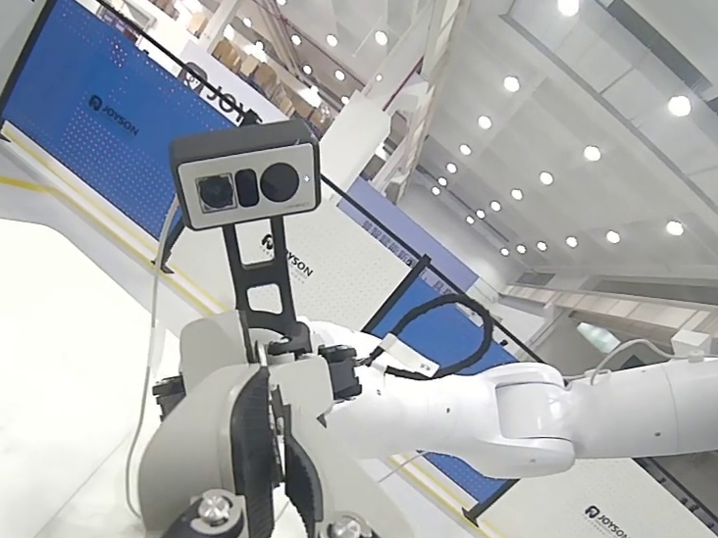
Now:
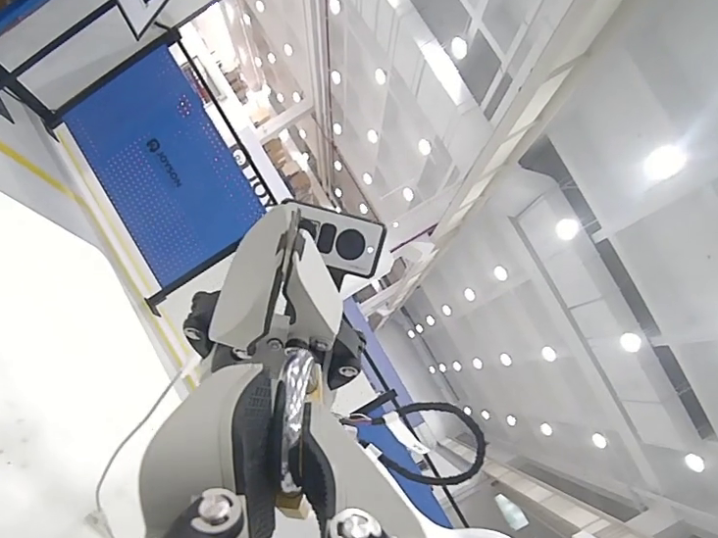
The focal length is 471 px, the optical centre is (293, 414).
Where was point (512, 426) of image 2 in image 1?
[575, 247]
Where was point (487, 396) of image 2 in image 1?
[538, 225]
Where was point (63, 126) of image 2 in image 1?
[7, 124]
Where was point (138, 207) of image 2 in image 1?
[110, 173]
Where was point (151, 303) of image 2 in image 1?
[159, 263]
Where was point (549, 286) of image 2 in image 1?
[569, 76]
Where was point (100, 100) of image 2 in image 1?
[27, 80]
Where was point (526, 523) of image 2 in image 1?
[617, 343]
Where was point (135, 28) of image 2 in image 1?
out of view
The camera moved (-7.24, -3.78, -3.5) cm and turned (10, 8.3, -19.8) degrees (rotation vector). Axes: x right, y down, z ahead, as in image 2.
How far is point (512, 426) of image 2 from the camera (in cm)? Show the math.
Same point in image 1: (575, 247)
Lens distortion: too large to triangulate
Depth ≈ 709.1 cm
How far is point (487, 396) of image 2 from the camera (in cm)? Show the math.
Same point in image 1: (538, 225)
Lens distortion: small
Corrected for the turn = (538, 225) rotated by (-10, -8.3, 19.8) degrees = (481, 395)
Parallax in x = 481 - 487 = -6 px, too small to triangulate
Depth ≈ 711.7 cm
